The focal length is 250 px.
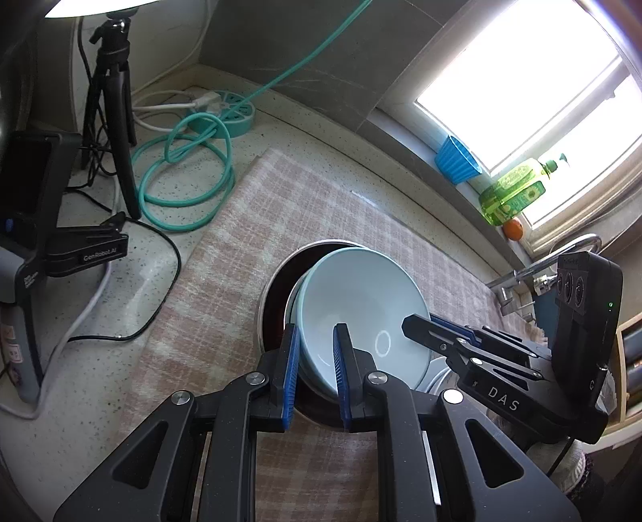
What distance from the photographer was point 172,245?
22.7cm

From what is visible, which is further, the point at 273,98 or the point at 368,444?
the point at 273,98

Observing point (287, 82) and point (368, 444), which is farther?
point (287, 82)

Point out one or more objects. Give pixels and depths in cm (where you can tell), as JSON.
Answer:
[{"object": "blue cup", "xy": [457, 158], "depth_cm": 41.0}, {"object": "teal hose", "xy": [184, 177], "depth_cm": 26.8}, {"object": "tripod", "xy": [116, 120]}, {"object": "light blue bowl", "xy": [361, 304], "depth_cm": 17.7}]

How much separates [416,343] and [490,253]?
0.57 meters

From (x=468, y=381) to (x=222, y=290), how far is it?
200mm

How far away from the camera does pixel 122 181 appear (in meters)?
0.18

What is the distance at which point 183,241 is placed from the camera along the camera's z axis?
0.778ft

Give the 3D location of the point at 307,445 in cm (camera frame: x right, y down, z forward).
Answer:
(-0.8, 16.2, 18.0)

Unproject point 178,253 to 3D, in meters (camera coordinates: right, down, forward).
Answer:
(-0.141, -0.013, 0.225)

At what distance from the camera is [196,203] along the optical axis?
10.21 inches

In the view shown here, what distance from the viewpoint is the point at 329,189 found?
0.33 meters

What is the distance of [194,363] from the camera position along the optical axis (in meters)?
0.17

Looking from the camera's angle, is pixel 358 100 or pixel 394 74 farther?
pixel 358 100

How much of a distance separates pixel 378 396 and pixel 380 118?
0.51 m

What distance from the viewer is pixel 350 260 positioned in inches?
6.48

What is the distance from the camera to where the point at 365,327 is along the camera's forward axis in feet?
0.57

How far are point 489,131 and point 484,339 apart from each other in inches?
22.67
